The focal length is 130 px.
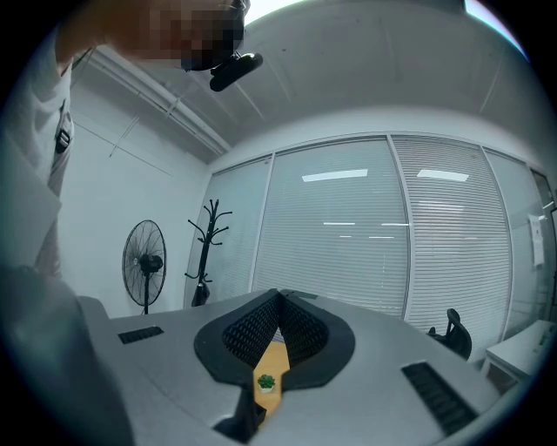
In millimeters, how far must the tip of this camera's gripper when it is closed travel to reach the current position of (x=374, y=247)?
815

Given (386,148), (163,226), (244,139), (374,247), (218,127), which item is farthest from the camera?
(218,127)

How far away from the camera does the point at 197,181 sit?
170.6cm

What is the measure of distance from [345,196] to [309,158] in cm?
48.5

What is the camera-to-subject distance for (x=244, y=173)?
142.3cm

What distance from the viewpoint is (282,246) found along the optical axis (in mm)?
959

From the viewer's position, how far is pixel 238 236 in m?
1.177

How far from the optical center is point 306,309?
0.079m

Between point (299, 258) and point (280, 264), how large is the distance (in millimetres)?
151

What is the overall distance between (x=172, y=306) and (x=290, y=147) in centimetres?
220.3

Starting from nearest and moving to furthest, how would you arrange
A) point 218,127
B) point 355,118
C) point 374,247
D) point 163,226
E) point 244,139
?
point 374,247, point 355,118, point 163,226, point 244,139, point 218,127

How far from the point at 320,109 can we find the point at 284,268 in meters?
1.711

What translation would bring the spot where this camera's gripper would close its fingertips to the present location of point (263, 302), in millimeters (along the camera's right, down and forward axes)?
(-5, 9, -15)

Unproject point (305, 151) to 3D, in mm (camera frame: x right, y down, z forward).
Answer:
(246, -657, 1128)

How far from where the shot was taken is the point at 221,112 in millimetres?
1746

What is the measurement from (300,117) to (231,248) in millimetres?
1647

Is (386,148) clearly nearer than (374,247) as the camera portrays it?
No

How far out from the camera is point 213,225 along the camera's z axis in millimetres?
1081

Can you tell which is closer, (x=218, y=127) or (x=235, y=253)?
(x=235, y=253)

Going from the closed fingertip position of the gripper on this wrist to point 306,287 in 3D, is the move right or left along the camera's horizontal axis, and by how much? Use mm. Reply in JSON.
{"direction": "right", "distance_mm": 185}

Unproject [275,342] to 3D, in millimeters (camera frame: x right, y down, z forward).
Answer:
(-27, 820, 702)

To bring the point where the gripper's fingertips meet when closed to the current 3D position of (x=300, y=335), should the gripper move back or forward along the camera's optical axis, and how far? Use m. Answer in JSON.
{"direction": "back", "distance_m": 0.031}

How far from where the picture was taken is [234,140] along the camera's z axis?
1803 mm

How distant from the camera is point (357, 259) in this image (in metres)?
0.708

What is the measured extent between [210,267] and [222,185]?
1.000m

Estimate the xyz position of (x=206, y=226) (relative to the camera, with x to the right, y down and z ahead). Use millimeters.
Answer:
(-871, 65, 1456)
